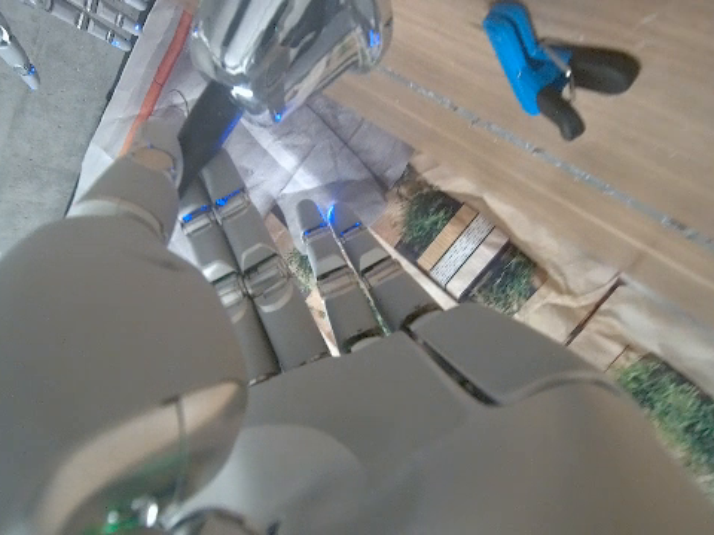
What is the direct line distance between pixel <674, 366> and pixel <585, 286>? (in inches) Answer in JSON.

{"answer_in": 5.4}

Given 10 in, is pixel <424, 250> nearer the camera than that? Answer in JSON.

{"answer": false}

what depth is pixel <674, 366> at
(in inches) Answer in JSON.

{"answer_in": 20.8}

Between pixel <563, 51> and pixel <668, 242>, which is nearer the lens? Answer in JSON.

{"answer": "pixel <563, 51>"}

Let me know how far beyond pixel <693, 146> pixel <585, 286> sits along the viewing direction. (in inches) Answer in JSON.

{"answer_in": 13.7}

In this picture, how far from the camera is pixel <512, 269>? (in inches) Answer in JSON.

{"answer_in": 22.3}

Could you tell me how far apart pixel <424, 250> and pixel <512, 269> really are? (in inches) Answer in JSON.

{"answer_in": 5.2}

